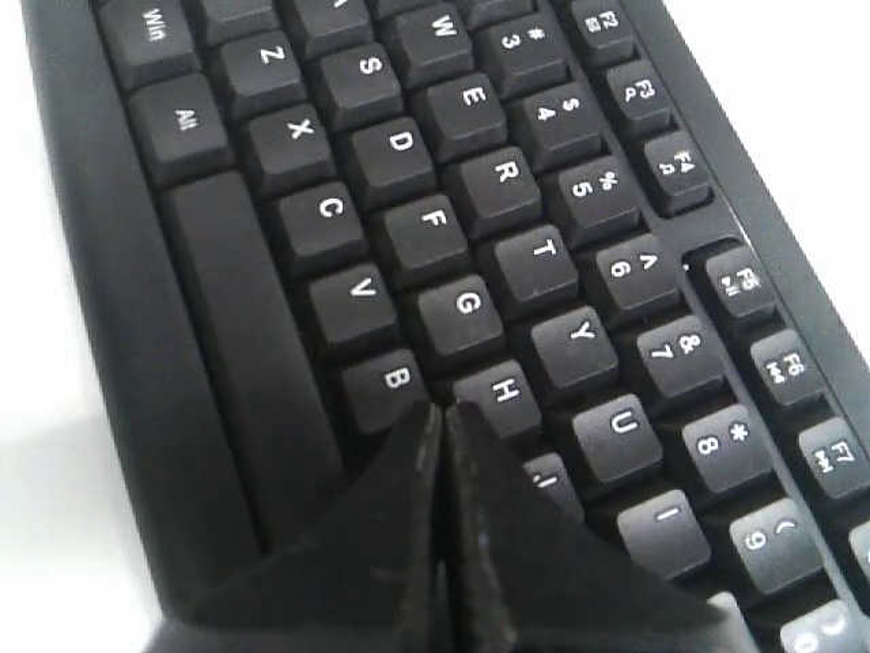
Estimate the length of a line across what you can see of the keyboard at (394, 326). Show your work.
True span ≈ 15.4 cm
Opposite edges: (89, 326), (842, 326)
Apparent span = 842 - 89 = 753 px
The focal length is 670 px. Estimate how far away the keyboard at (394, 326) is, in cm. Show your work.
Depth = focal length × true span / apparent span = 670 × 15.4 / 753 = 13.7 cm
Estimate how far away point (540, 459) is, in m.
0.126
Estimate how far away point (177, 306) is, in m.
0.132
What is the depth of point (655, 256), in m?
0.140
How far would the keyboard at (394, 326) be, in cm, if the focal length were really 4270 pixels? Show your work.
Depth = focal length × true span / apparent span = 4270 × 15.4 / 753 = 87.3 cm
